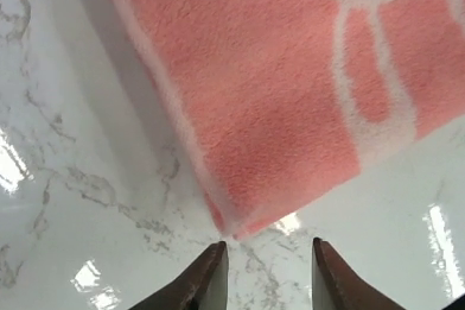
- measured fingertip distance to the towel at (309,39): 8.7 cm.
